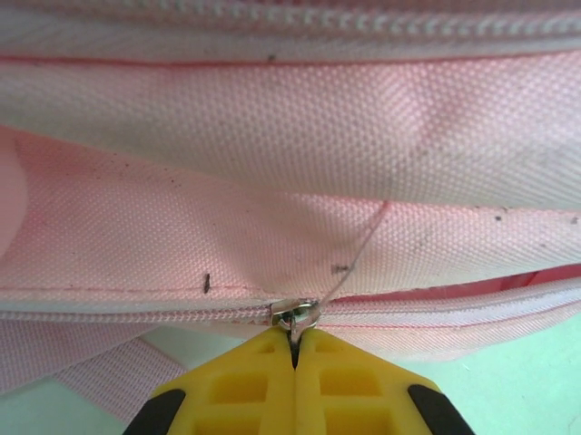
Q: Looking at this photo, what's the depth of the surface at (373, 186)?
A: 7.0 centimeters
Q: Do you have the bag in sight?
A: yes
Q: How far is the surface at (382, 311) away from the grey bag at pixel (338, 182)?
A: grey bag not found
